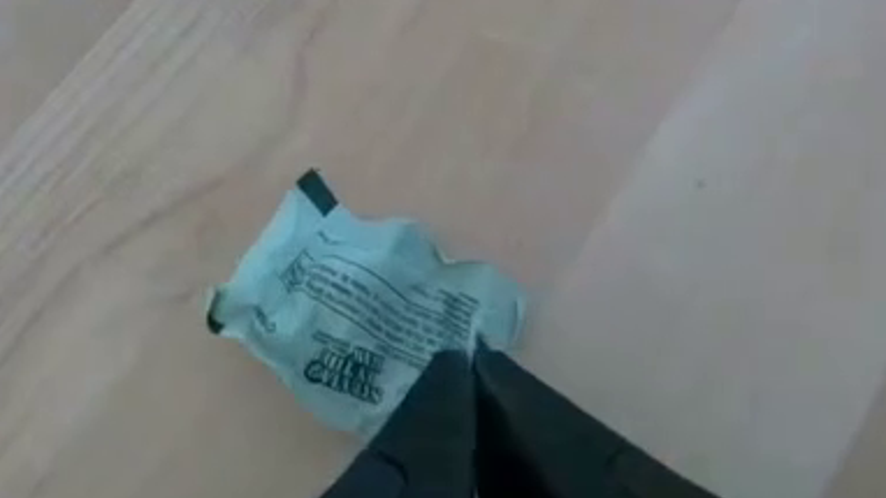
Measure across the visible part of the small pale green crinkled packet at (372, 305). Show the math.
Real size ~ 3.1 cm
Edges: (301, 402), (425, 235)
Size in pixels = sqrt((425 - 301)**2 + (402 - 235)**2) = 208 px
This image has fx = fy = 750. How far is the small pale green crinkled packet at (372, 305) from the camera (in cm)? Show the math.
Depth = focal length * real size / size in pixels = 750 * 3.1 / 208 = 11.2 cm
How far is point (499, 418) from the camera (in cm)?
8.4
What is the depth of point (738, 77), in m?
0.124
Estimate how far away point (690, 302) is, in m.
0.113
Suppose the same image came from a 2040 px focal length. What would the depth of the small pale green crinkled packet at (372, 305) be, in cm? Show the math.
Depth = focal length * real size / size in pixels = 2040 * 3.1 / 208 = 30.4 cm
